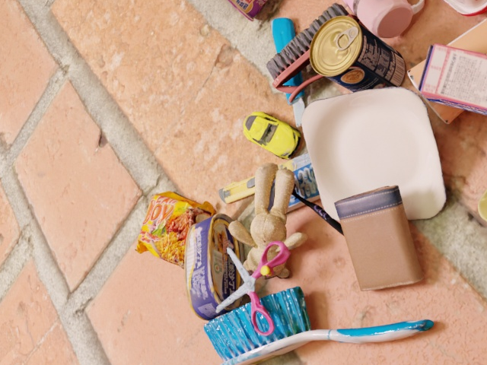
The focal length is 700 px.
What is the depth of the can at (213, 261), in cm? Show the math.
Edges: (211, 216), (214, 318)
Physical span ≈ 14.2 cm
Span in pixels = √((214 − 211)² + (318 − 216)²) = 102 px
Distance from the camera = focal length × physical span / span in pixels = 700 × 14.2 / 102 = 97.5 cm
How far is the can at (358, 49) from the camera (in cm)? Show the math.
Edges: (322, 25), (399, 86)
Physical span ≈ 12.2 cm
Span in pixels = √((399 − 322)² + (86 − 25)²) = 98 px
Distance from the camera = focal length × physical span / span in pixels = 700 × 12.2 / 98 = 87.1 cm
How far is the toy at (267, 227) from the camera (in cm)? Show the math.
Edges: (269, 163), (268, 277)
Physical span ≈ 14.9 cm
Span in pixels = √((269 − 268)² + (277 − 163)²) = 114 px
Distance from the camera = focal length × physical span / span in pixels = 700 × 14.9 / 114 = 91.5 cm
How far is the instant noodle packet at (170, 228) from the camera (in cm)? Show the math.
Edges: (186, 197), (165, 261)
Physical span ≈ 10.2 cm
Span in pixels = √((186 − 165)² + (261 − 197)²) = 67 px
Distance from the camera = focal length × physical span / span in pixels = 700 × 10.2 / 67 = 106.6 cm
